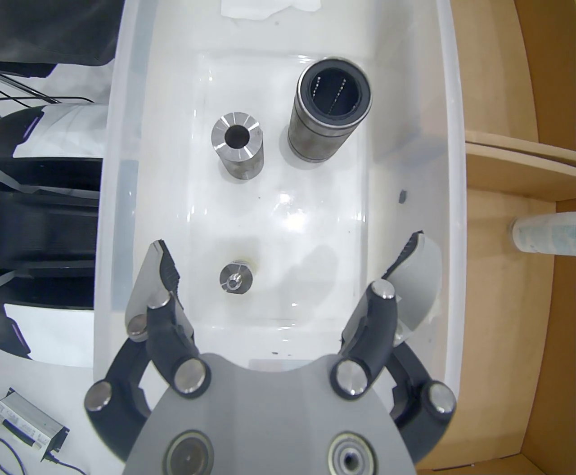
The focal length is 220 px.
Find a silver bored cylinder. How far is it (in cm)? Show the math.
Location: (236, 134)
Edges: (213, 146), (263, 145)
Size in pixels = sqrt((263 - 213)**2 + (146 - 145)**2) = 50 px
Physical size ~ 3.6 cm
Distance = focal length * physical size / size in pixels = 220 * 3.6 / 50 = 15.8 cm
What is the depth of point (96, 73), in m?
0.71
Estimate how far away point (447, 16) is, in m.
0.12
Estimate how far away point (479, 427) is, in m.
0.21
